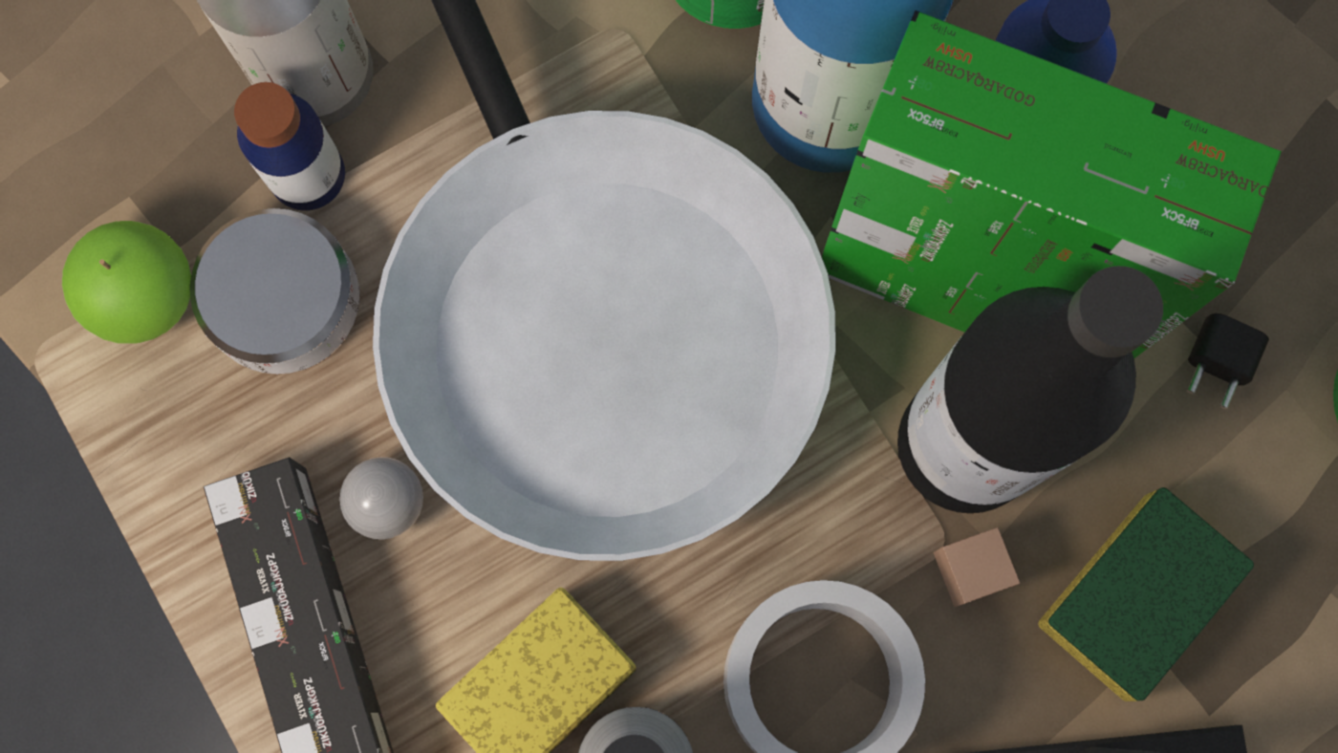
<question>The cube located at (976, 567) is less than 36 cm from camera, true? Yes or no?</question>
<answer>No.</answer>
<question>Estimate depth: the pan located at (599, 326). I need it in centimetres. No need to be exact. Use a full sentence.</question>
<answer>Relative to the camera, the pan located at (599, 326) sits at a depth of 88 cm.</answer>
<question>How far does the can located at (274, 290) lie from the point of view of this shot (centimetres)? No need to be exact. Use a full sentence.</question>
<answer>Judging by eye, the can located at (274, 290) is 85 cm from the camera.</answer>
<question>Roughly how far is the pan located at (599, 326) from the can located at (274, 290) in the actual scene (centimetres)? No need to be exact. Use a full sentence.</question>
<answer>A straight line from the pan located at (599, 326) to the can located at (274, 290) would be 17 cm long.</answer>
